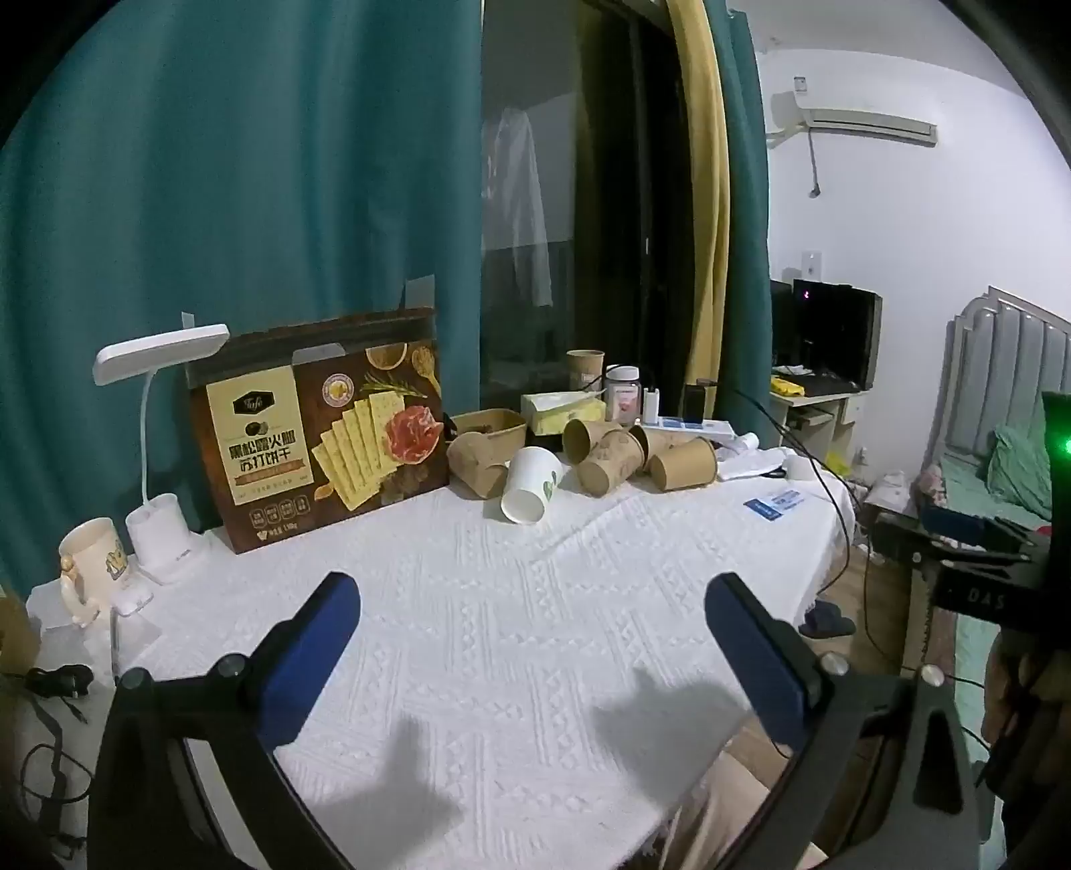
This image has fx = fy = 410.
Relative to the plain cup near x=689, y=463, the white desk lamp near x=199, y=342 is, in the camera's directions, 0.545 m to the left, 0.120 m up and 0.259 m back.
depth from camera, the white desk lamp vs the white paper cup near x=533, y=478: closer
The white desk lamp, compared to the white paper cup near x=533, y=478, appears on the left side in the image.
